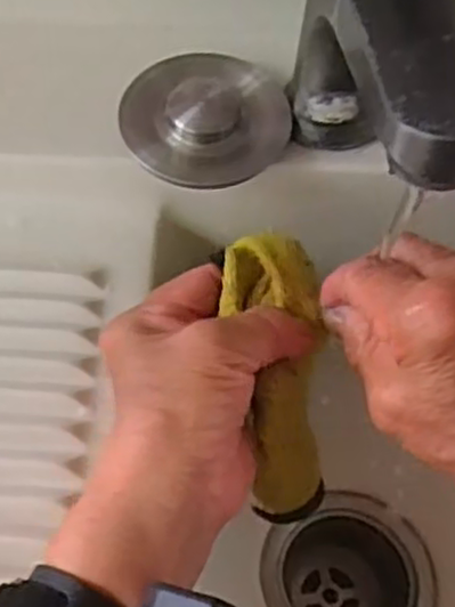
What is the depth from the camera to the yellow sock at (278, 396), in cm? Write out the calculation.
Opposite edges: (260, 234), (295, 521)
Actual span parallel to the image plane ≈ 12.2 cm
Span in pixels = √((295 - 260)² + (521 - 234)²) = 289 px
Focal length ≈ 800 px
Distance from the camera = focal length × actual span / span in pixels = 800 × 12.2 / 289 = 33.8 cm
